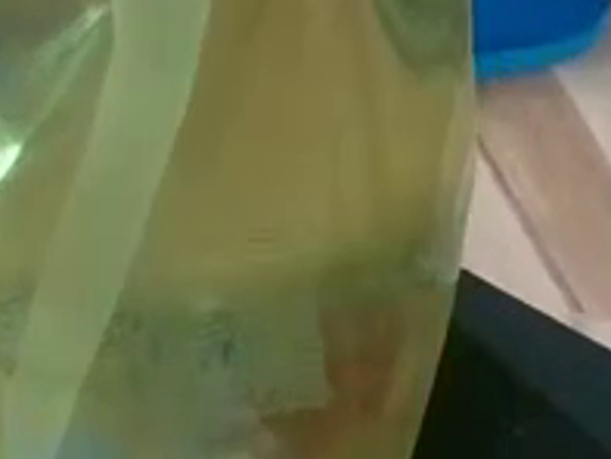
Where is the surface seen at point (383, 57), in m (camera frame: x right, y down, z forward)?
(0.005, -0.011, 0.068)

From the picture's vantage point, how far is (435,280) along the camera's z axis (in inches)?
3.14

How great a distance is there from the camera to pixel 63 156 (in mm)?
63

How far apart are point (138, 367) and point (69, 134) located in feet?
0.060

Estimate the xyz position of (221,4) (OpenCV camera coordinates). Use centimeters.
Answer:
(-0.5, -1.4, 6.1)

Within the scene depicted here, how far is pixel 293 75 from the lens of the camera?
6.4 cm

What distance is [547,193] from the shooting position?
396mm

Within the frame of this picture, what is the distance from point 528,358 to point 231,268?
1.04 inches

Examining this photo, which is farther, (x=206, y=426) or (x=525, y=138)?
(x=525, y=138)

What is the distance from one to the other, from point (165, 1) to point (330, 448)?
0.040 meters

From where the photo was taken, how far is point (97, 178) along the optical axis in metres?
0.064

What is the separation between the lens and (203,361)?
0.237 feet

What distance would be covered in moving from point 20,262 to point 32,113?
0.036 ft

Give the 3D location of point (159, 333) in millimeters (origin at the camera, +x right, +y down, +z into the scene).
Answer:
(-10, 7, 70)

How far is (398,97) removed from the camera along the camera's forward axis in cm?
7.0

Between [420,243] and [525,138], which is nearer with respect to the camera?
[420,243]

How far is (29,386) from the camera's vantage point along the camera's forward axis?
71 millimetres

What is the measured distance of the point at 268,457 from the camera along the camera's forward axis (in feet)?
0.263

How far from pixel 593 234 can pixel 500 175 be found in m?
0.039

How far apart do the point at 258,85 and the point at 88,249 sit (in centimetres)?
1.6
